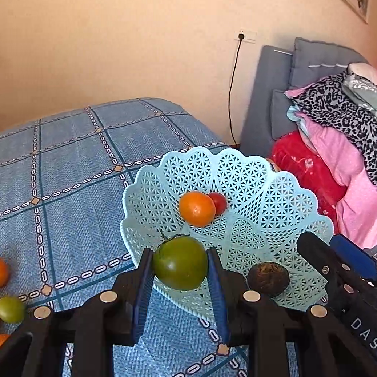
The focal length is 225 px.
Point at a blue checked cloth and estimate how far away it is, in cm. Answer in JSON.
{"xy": [36, 182], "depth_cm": 27.6}
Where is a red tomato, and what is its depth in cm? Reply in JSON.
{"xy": [218, 202], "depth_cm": 25.2}
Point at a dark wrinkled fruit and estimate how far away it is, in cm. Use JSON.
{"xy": [267, 278], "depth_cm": 17.7}
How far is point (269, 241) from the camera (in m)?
0.245
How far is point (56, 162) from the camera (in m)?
0.313
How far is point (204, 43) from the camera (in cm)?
101.0
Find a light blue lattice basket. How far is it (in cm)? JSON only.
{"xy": [276, 207], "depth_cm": 26.2}
